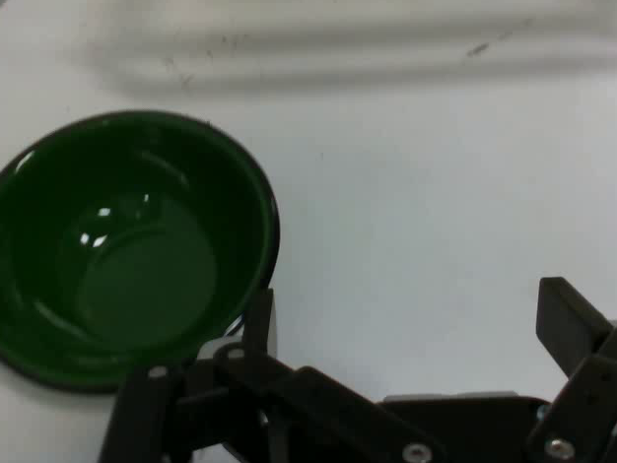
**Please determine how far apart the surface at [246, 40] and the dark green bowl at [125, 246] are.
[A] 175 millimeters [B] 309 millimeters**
A

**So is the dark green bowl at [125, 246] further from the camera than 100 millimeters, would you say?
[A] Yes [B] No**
A

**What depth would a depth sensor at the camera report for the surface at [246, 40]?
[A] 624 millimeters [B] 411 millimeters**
B

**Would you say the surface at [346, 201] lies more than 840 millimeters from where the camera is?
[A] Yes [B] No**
B

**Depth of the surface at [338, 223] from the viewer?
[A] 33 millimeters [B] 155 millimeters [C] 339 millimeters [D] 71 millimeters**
C

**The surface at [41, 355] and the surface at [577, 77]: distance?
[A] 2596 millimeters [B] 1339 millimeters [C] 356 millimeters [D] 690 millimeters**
C

